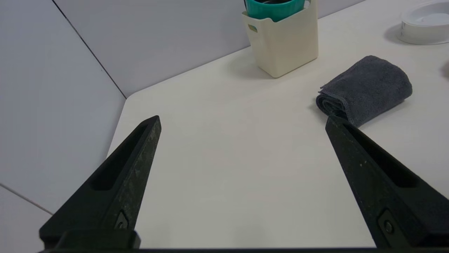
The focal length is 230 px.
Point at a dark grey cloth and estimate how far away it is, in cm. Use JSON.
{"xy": [372, 87], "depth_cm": 29.5}
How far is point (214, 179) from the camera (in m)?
0.330
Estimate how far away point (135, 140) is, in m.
0.102
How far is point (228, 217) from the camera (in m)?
0.280
